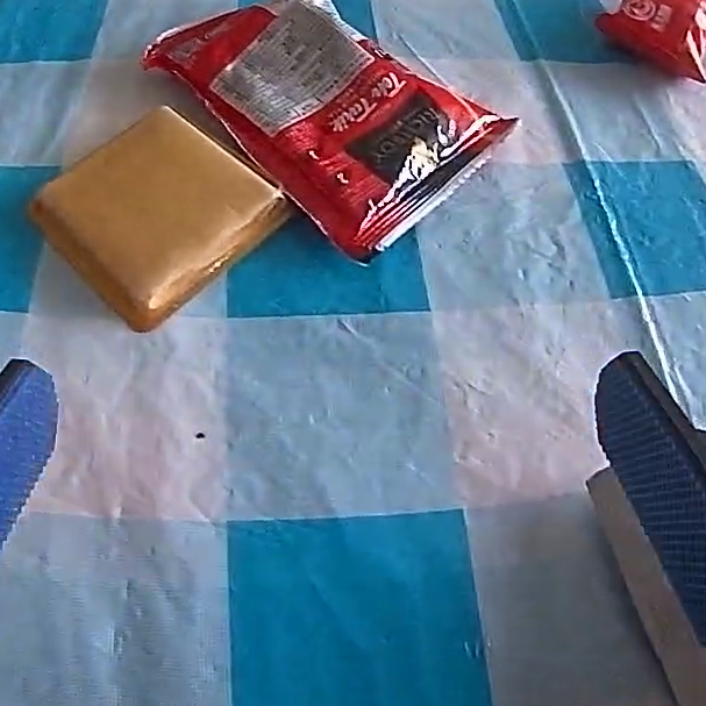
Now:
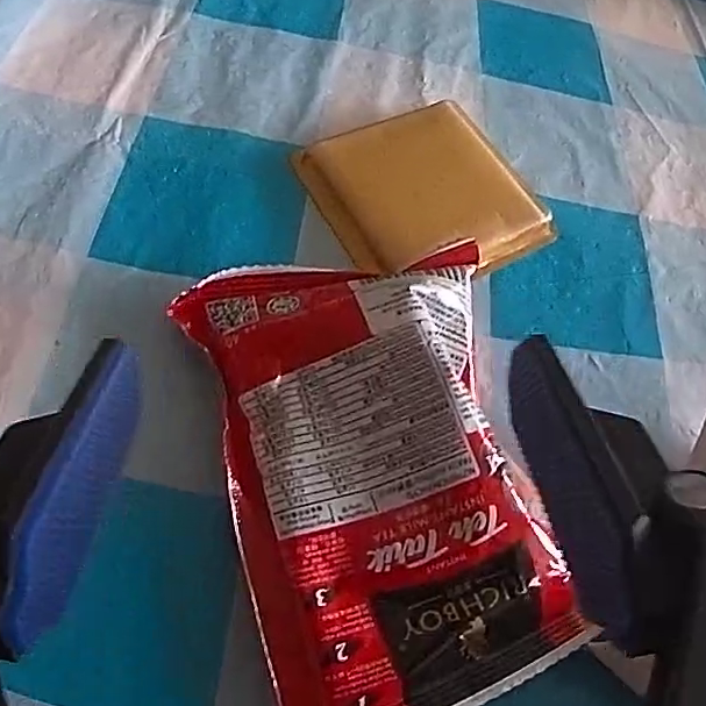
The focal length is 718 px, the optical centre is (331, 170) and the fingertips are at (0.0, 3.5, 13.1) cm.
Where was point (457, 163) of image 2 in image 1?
[179, 165]
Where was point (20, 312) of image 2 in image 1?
out of view
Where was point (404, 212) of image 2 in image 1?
[128, 227]
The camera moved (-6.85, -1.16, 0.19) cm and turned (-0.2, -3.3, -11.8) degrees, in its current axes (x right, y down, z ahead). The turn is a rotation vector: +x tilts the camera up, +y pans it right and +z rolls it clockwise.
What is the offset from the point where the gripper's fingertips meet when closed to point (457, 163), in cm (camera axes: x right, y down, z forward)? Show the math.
In image 1: (179, 165)
Lens distortion: small
Corrected for the turn = (179, 165) rotated by (0.2, 3.3, 11.8) degrees = (226, 136)
Shift in x = 226 − 457 = -231 px
Pixels from centre = 226 − 331 = -105 px
Depth = (focal length × move right − pixels from centre × move ahead) ÷ shift = (718 × (-6.85) − (-105) × 0.19) ÷ (-231) = (-4918.3 − (-19.95)) ÷ (-231) = -4898.35 ÷ (-231) = 21.2 cm
Right of the camera = (x − centre x) × depth ÷ focal length = (457 − 331) × 21.2 ÷ 718 = 3.7 cm
Down from the camera = (y − centre y) × depth ÷ focal length = (163 − 170) × 21.2 ÷ 718 = -0.2 cm
From the fingertips = (right, down, depth) − fingertips = (3.7, -0.2, 21.2) − (0.0, 3.5, 13.1) = (3.7, -3.7, 8.1) cm
Would closing now pinch that exact spot? no
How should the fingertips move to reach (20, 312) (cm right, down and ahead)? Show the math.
In image 1: out of view, so can't triangulate
Depth by eye ≈ 17.0 cm
Right of the camera ≈ -8.0 cm
Down from the camera ≈ 3.6 cm
From the fingertips = (right, down, depth) − fingertips = (-8.0, 3.6, 17.0) − (0.0, 3.5, 13.1) = (-8.0, 0.1, 3.9) cm
Would closing now pinch that exact spot? no
